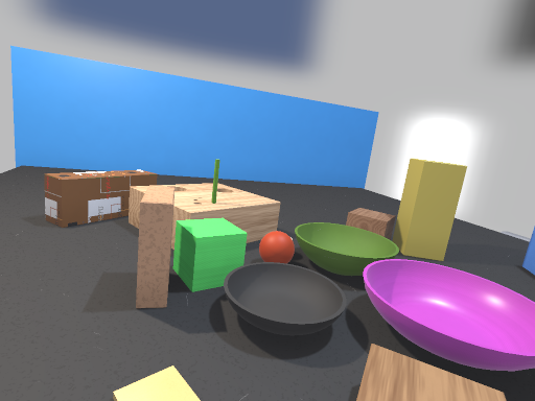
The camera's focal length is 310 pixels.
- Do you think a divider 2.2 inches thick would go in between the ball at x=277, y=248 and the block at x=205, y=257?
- no
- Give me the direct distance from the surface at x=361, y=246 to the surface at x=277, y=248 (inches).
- about 5.3 inches
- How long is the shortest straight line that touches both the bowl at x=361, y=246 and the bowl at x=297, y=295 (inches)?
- about 1.4 inches
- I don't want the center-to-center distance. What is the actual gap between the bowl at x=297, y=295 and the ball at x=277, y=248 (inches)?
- about 1.2 inches
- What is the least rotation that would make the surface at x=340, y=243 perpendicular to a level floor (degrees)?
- about 45 deg
